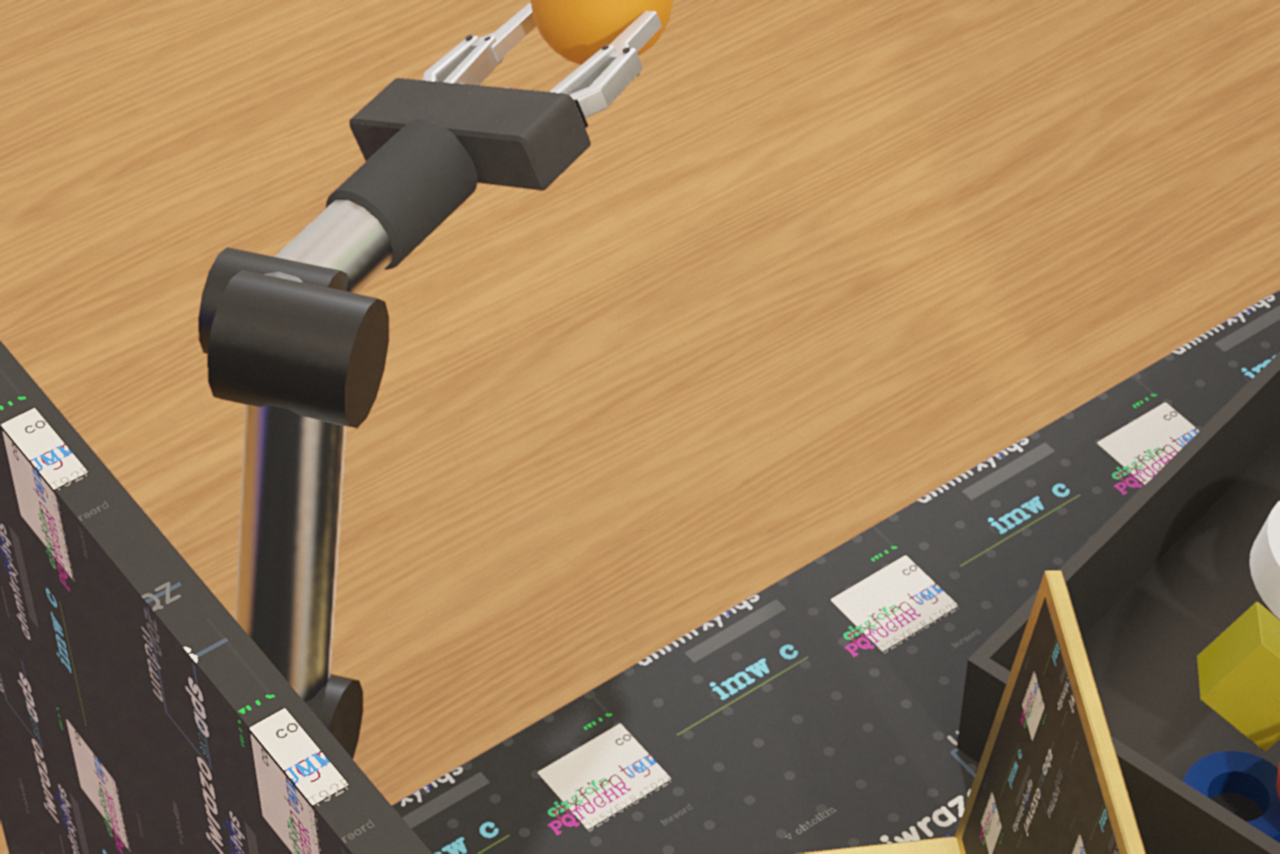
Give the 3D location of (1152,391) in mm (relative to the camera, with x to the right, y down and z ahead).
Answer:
(300, -21, 1798)

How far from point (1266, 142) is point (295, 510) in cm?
208.2

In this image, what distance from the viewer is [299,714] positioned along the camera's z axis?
0.998m

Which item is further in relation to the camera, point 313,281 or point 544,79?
point 544,79

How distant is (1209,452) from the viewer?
66.18 inches

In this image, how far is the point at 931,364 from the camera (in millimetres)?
3004

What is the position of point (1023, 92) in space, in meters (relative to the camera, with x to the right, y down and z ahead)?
(0.410, -0.357, 3.280)

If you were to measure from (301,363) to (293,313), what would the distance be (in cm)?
2.2

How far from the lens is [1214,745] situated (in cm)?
161.8

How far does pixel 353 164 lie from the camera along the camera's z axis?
10.500ft

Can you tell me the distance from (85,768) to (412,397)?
1.759m

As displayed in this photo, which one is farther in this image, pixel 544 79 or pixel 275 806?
pixel 544 79

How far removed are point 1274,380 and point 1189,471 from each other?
0.272 ft

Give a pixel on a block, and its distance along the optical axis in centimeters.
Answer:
[1245,676], 153.8 centimeters

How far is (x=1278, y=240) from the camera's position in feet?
10.252

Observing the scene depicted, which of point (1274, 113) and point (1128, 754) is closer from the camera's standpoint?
point (1128, 754)

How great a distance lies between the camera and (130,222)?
10.301 ft

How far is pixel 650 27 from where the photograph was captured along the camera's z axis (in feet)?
5.574
